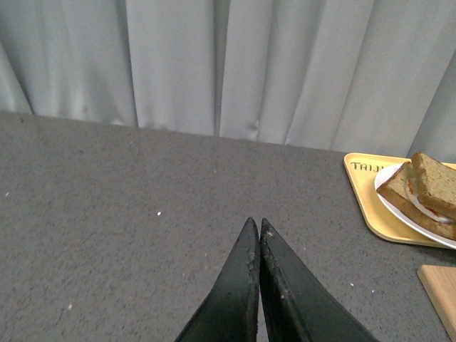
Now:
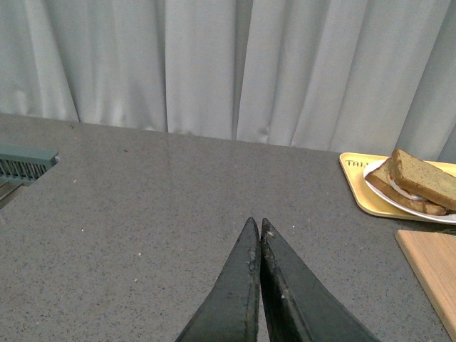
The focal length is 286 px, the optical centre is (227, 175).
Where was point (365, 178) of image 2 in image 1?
[378, 190]
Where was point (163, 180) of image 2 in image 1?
[122, 192]
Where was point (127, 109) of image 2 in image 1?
[87, 99]
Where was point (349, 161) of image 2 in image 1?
[355, 163]
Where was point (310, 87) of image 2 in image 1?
[309, 73]
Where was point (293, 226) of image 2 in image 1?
hidden
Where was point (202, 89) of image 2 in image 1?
[176, 75]
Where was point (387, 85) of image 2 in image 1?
[407, 70]
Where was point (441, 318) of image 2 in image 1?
out of view
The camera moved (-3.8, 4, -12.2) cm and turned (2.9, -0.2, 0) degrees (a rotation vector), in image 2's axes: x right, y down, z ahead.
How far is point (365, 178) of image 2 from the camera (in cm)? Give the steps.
In image 1: (378, 190)
Lens distortion: small
Without the rotation = (378, 190) rotated by (-2.9, 0.2, 0) degrees = (380, 205)
Disparity in y = 205 - 178 = 27 px
Pixels from centre = 205 - 175 = 30 px
Depth = (focal length × move down - pixels from centre × move ahead) / disparity = (286 × 4 - 30 × (-12.2)) / 27 = (1144 - (-366)) / 27 = 1510 / 27 = 55.9 cm
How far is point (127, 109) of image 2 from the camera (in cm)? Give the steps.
In image 1: (87, 99)
Lens distortion: small
Without the rotation = (87, 99) rotated by (-2.9, 0.2, 0) degrees = (90, 114)
Disparity in x = 90 - 127 = -37 px
Pixels from centre = 90 - 227 = -137 px
Depth = (focal length × move right - pixels from centre × move ahead) / disparity = (286 × (-3.8) - (-137) × (-12.2)) / (-37) = (-1086.8 - 1671.4) / (-37) = -2758.2 / (-37) = 74.5 cm
